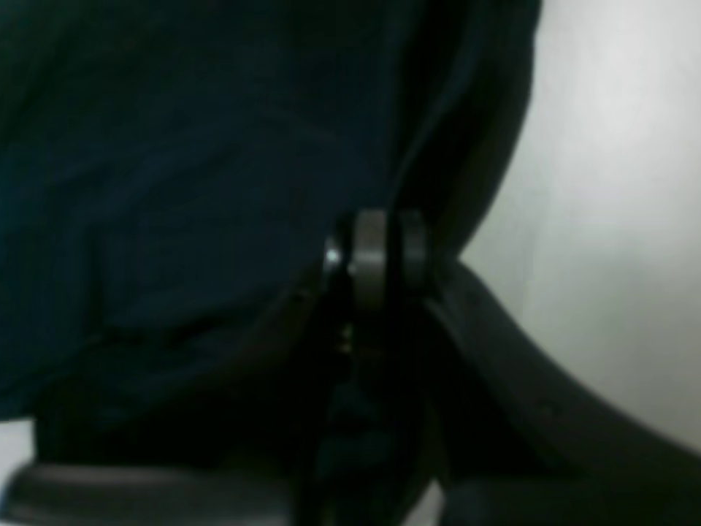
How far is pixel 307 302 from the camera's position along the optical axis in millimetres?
84

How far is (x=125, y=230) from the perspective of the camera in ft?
0.73

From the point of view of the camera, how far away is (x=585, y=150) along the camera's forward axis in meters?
0.14

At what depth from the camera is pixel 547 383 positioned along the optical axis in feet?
0.20

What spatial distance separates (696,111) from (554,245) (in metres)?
0.06

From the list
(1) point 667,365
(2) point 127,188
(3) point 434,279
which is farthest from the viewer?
(2) point 127,188

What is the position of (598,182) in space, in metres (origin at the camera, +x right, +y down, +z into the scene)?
(0.090, -0.029, 0.138)

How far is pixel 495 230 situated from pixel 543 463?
11.2 centimetres

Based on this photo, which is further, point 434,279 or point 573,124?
point 573,124

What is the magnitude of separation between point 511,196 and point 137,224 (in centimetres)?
18.7

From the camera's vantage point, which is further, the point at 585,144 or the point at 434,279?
the point at 585,144

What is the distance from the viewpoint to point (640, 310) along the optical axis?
12.8 cm

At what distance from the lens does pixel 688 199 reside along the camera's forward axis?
0.12 metres

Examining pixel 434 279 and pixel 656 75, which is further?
pixel 656 75

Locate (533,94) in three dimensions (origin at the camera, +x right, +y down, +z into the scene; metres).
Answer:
(0.069, -0.064, 0.146)

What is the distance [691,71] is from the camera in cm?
12.7

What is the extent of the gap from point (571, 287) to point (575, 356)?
24 millimetres

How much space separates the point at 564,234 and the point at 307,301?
0.11m

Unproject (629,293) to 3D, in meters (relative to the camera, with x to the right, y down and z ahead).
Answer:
(0.096, 0.010, 0.130)

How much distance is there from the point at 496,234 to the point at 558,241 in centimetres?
2.3

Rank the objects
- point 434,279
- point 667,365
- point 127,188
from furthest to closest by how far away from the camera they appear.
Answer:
1. point 127,188
2. point 667,365
3. point 434,279

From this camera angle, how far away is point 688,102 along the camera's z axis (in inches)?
5.00

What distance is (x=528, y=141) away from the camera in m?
0.15
